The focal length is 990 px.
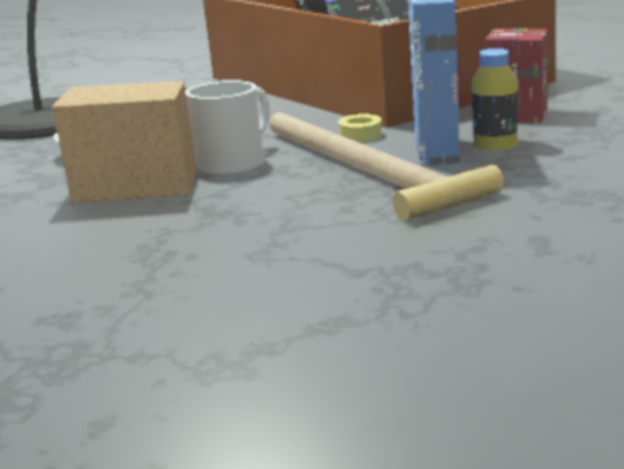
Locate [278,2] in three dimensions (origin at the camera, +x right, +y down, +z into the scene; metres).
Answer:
(-0.048, -0.346, 1.508)

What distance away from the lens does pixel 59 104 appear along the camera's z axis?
0.98 meters

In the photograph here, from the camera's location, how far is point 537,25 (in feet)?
4.20

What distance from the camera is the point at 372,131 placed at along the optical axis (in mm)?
1127

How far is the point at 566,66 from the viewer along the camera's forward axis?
1.41m

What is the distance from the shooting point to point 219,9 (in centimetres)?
141.1

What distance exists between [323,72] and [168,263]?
18.94 inches

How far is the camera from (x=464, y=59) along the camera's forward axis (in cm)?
121.8

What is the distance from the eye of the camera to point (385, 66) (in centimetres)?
114.9

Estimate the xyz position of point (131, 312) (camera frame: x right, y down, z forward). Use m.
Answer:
(-0.133, 0.058, 0.763)

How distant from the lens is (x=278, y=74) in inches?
52.57

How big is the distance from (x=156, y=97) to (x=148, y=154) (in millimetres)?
56

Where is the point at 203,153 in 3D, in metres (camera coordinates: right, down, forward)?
(-0.111, -0.085, 1.061)

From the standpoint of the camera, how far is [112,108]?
973 mm
